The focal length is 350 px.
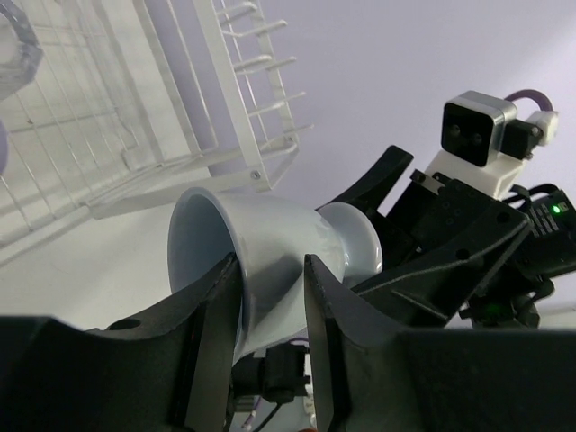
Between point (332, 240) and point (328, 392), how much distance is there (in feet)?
0.366

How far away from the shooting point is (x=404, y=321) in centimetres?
21.5

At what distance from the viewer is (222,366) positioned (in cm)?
11.2

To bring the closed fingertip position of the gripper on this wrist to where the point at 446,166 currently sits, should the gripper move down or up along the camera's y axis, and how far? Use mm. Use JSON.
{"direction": "up", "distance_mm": 56}

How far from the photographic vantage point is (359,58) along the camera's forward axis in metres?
0.607

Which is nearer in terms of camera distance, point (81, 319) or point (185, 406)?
point (185, 406)

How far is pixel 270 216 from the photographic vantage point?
0.157 m

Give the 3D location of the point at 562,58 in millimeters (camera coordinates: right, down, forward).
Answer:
(446, -259, 564)

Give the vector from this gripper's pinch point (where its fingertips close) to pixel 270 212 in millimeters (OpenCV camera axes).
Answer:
(-1, -20, 11)

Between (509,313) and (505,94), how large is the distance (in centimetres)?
45.8

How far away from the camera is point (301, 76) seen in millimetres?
635

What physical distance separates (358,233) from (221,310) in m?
0.113

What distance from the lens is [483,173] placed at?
0.243m

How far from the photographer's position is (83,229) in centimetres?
40.2

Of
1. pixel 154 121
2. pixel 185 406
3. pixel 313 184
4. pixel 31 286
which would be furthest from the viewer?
pixel 313 184

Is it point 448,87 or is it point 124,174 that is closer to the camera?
point 124,174

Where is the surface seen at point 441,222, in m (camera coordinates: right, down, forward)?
(0.106, 0.003, 0.241)

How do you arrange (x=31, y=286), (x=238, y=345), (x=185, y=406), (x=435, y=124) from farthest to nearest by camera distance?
(x=435, y=124)
(x=31, y=286)
(x=238, y=345)
(x=185, y=406)

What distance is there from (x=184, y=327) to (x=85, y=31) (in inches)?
20.68

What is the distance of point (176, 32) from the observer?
636 millimetres

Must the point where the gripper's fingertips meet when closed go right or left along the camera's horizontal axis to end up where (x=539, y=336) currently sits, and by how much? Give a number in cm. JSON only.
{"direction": "right", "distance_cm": 3.0}

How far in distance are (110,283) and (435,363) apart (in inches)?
17.97

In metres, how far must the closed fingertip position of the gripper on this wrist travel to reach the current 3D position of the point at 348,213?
0.076

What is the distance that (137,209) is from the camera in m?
0.337

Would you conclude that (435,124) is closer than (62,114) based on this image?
No

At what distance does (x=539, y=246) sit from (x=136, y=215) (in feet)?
1.508

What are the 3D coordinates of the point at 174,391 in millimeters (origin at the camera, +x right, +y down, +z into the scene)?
(-22, 33, 67)
